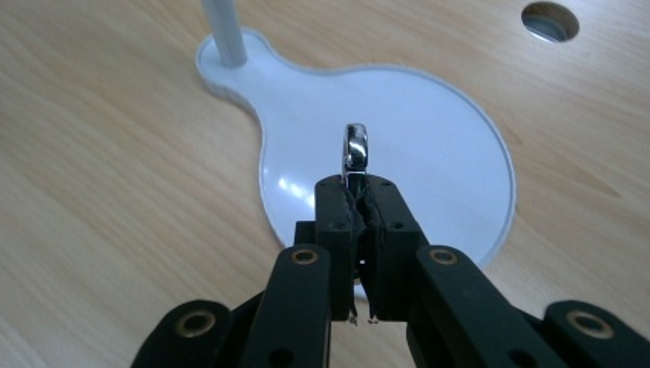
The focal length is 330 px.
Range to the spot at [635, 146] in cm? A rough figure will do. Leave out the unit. 25
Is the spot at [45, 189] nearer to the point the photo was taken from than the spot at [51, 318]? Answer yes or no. No
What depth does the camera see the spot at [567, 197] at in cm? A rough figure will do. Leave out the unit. 23
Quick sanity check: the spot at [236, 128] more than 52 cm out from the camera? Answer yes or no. No
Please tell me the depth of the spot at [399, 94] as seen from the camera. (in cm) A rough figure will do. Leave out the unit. 25
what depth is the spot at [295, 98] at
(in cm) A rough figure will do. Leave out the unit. 24
